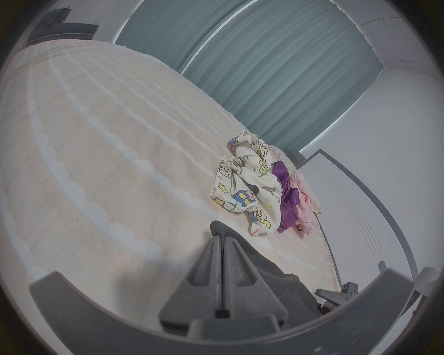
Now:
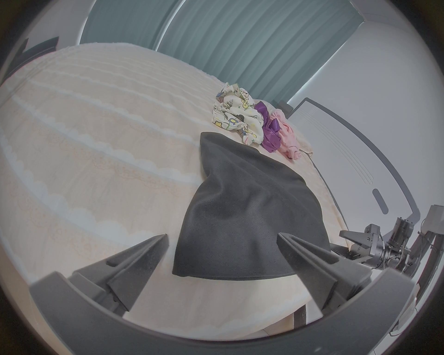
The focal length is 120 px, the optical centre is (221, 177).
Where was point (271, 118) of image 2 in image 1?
[290, 185]
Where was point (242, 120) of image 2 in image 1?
[255, 194]
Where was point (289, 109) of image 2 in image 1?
[300, 159]
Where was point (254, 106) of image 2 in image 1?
[272, 168]
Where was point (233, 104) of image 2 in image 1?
[247, 164]
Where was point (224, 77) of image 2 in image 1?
[241, 116]
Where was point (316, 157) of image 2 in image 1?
[324, 218]
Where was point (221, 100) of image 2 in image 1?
[233, 151]
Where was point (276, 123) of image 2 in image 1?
[297, 194]
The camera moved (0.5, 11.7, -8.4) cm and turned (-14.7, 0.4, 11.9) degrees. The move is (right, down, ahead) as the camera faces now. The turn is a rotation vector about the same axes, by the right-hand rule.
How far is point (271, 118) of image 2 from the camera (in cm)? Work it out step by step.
In image 1: (290, 185)
Lens distortion: too large to triangulate
Estimated depth ≈ 40.9 cm
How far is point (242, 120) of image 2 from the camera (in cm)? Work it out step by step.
In image 1: (255, 194)
Lens distortion: too large to triangulate
Estimated depth ≈ 31.3 cm
